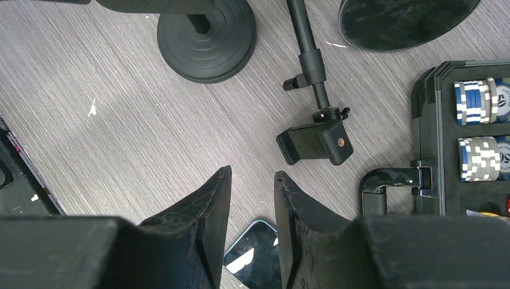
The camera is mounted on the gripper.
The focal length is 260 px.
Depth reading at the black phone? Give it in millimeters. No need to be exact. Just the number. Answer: 288
